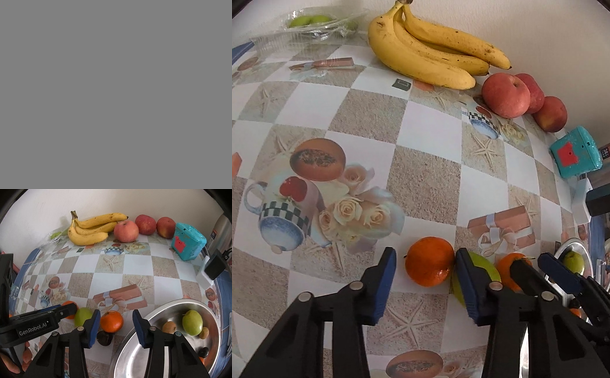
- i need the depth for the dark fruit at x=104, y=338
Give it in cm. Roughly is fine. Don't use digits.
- twelve centimetres
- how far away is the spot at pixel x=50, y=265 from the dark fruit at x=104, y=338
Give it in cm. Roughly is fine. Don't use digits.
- thirty centimetres
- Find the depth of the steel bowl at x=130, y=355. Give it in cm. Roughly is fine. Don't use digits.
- eleven centimetres
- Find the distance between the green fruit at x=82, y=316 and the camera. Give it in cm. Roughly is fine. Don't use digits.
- thirteen centimetres
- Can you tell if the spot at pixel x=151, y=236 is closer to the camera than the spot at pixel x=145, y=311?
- no
